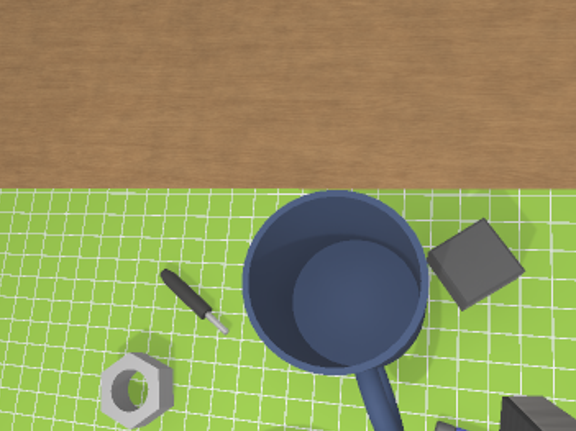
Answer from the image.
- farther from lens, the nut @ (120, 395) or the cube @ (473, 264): The nut.
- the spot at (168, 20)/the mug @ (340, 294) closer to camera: The mug @ (340, 294).
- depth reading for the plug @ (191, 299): 13.0 in.
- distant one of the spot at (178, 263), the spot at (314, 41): The spot at (314, 41).
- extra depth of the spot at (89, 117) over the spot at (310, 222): 49.5 in.
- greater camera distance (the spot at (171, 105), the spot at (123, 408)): The spot at (171, 105).
